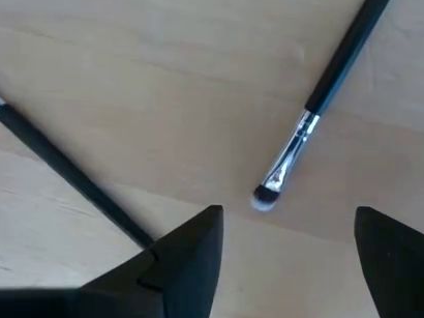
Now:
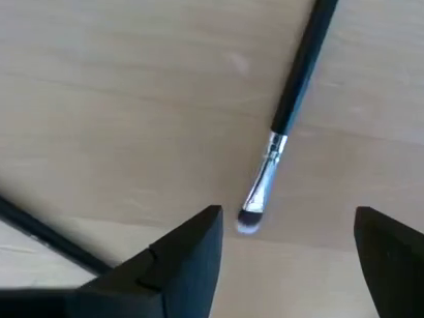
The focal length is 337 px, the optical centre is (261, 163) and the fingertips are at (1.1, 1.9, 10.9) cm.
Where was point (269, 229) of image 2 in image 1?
[286, 213]
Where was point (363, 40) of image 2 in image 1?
out of view
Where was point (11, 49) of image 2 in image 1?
[96, 26]
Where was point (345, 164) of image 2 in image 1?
[386, 157]
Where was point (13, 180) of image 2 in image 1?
[82, 147]
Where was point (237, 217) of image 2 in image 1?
[253, 191]
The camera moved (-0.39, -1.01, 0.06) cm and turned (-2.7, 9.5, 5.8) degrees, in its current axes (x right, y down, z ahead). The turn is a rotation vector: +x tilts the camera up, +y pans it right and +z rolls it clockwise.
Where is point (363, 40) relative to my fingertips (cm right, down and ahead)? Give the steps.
Same point in image 1: out of view, so can't triangulate
Depth ≈ 9.9 cm
Right of the camera = (x − centre x) × depth ÷ focal length = (363 − 261) × 9.9 ÷ 337 = 3.0 cm
Down from the camera = (y − centre y) × depth ÷ focal length = (40 − 163) × 9.9 ÷ 337 = -3.6 cm
From the fingertips = (right, down, depth) − fingertips = (3.0, -3.6, 9.9) − (1.1, 1.9, 10.9) = (1.9, -5.5, -1.0) cm
Between the fingers? no
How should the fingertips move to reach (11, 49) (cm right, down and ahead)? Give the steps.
Same point in image 1: (96, 26)
Lens distortion: small
Corrected for the turn = (96, 26) rotated by (2.7, -9.5, -5.8) degrees = (-1, 14)
Shift in y = 14 − 49 = -35 px
Pixels from centre = 14 − 163 = -149 px
Depth = (focal length × move down − pixels from centre × move ahead) ÷ shift = (337 × (-1.01) − (-149) × 0.06) ÷ (-35) = (-340.37 − (-8.94)) ÷ (-35) = -331.43 ÷ (-35) = 9.5 cm
Right of the camera = (x − centre x) × depth ÷ focal length = (11 − 261) × 9.5 ÷ 337 = -7.0 cm
Down from the camera = (y − centre y) × depth ÷ focal length = (49 − 163) × 9.5 ÷ 337 = -3.2 cm
From the fingertips = (right, down, depth) − fingertips = (-7.0, -3.2, 9.5) − (1.1, 1.9, 10.9) = (-8.1, -5.1, -1.4) cm
Between the fingers? no
